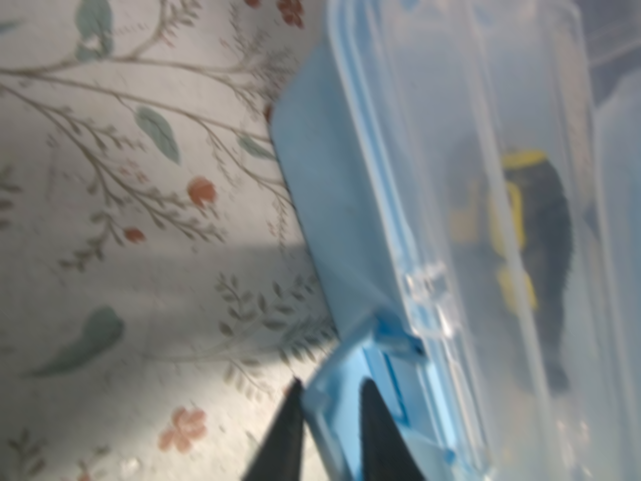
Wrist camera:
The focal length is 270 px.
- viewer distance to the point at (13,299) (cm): 9
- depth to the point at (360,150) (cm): 8
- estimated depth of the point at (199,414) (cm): 12
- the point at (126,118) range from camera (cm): 11
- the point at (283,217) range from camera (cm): 14
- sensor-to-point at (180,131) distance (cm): 12
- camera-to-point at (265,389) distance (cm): 13
